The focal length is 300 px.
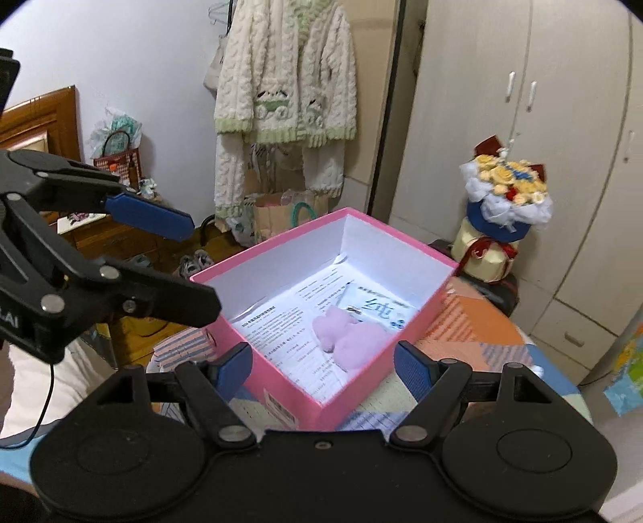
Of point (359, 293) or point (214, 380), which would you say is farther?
point (359, 293)

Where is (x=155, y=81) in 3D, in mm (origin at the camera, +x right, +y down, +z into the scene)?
(-773, -923, 1007)

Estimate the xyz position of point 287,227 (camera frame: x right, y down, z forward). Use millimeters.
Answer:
(-138, -214, 1210)

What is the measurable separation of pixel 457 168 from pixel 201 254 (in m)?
1.26

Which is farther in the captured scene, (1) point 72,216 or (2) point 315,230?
(1) point 72,216

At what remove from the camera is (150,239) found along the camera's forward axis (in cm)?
109.2

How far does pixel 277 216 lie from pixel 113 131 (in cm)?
83.4

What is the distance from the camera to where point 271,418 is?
30.7 cm

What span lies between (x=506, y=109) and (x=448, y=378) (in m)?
0.96

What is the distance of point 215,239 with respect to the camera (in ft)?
5.71

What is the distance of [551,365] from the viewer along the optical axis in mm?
404

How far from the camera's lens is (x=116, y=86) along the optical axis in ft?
2.93

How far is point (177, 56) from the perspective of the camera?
3.261ft

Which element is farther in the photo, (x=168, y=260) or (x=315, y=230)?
(x=168, y=260)

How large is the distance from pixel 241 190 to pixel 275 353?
852 millimetres

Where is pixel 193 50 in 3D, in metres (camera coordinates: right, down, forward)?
(-0.618, -1.104, 1.021)

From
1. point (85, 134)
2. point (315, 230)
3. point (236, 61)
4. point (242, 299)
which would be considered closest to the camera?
point (242, 299)

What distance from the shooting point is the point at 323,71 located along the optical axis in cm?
92.0

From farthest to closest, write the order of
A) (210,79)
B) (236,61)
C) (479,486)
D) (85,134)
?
(210,79)
(85,134)
(236,61)
(479,486)

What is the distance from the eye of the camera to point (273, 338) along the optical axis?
1.285ft

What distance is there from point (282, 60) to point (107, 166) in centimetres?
85.7

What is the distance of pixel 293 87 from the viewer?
2.859 feet

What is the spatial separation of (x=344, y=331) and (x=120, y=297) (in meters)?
0.31
